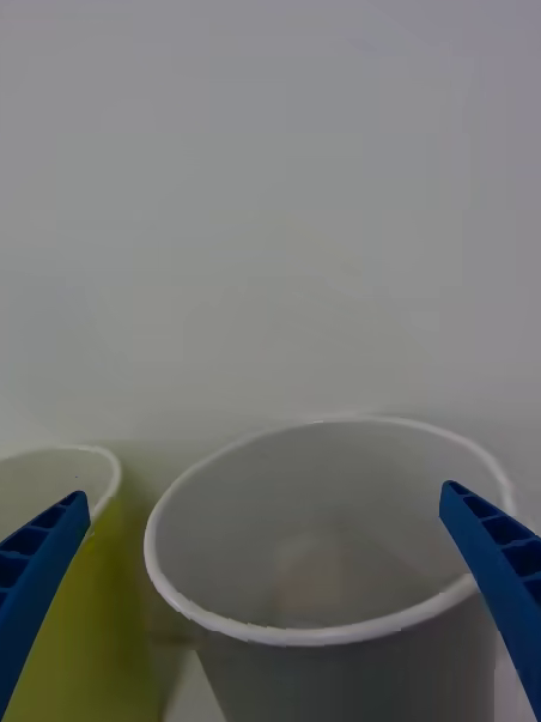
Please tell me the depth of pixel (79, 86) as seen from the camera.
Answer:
317 mm
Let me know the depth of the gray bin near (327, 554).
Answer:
374 mm
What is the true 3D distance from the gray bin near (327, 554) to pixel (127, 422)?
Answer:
193 mm
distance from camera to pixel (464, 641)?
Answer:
200 mm
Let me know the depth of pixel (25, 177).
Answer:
339 mm
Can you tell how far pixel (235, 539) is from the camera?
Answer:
337 mm
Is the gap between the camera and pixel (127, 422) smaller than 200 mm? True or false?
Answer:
false
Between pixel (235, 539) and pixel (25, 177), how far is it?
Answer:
304 mm
